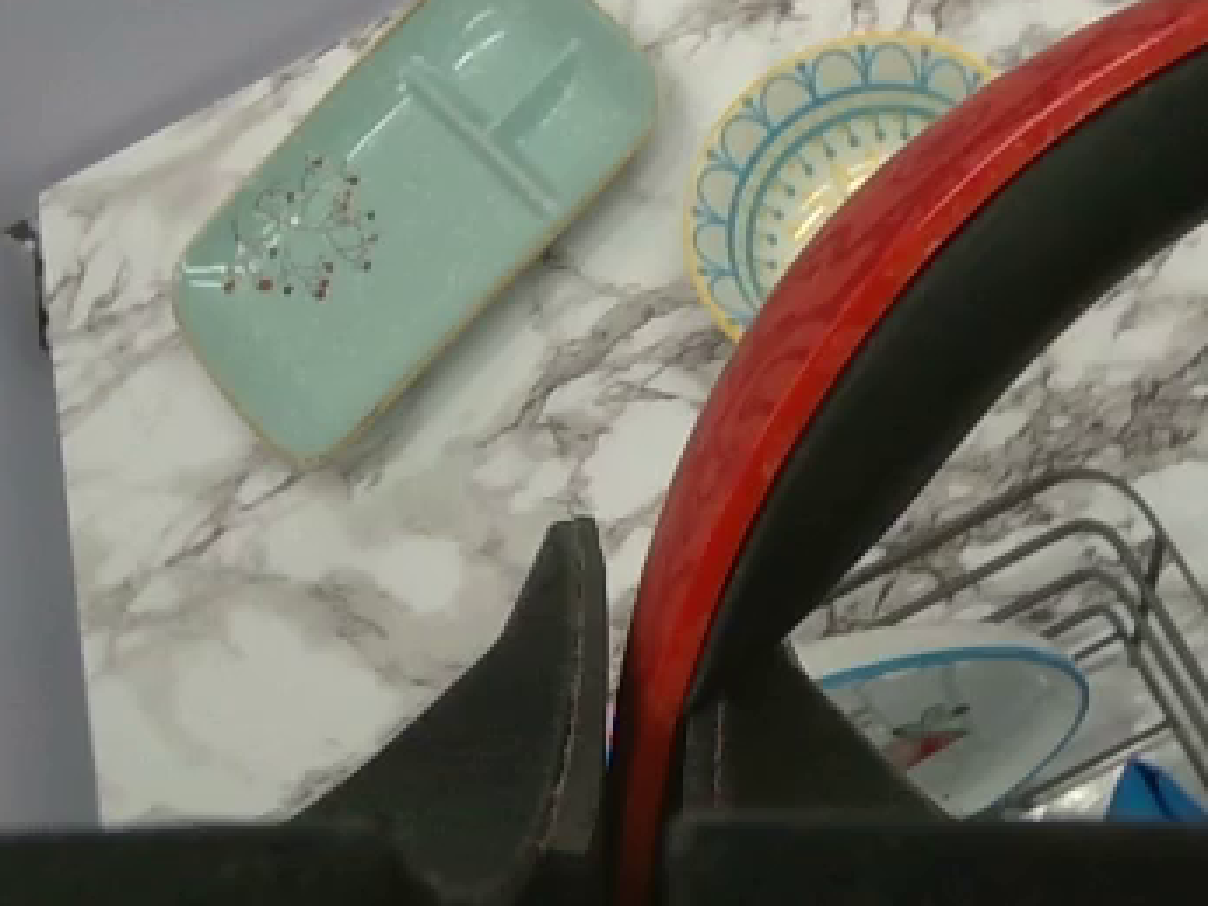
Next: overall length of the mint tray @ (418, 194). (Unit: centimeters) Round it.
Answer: 22 centimeters
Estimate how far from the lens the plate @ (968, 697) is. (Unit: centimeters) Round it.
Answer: 36 centimeters
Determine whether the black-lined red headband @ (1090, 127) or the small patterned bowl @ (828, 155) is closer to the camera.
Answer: the black-lined red headband
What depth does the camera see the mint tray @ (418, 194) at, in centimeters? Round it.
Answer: 58 centimeters
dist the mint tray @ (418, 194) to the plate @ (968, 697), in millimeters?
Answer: 338 millimeters
